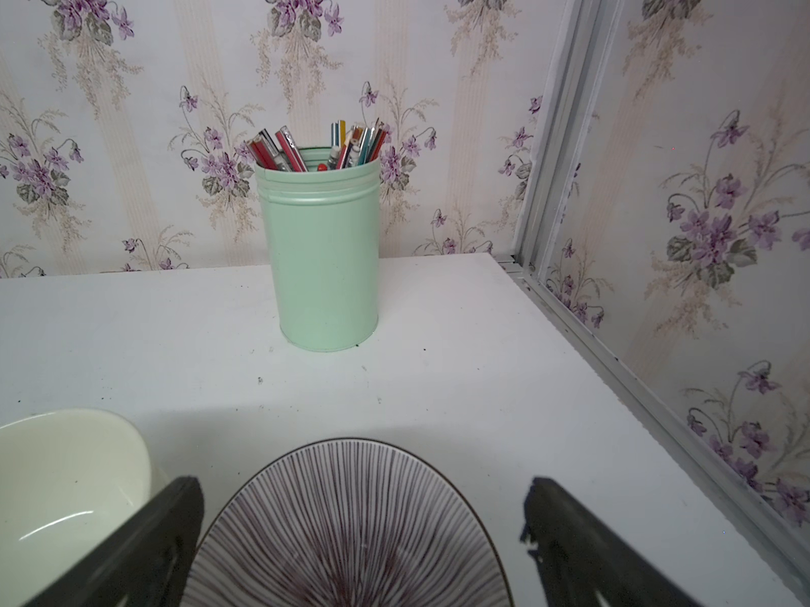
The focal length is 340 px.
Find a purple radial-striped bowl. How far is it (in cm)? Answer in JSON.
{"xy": [348, 527], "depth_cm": 16.5}
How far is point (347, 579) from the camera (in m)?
0.157
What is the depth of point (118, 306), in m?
0.396
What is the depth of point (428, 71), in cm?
41.3
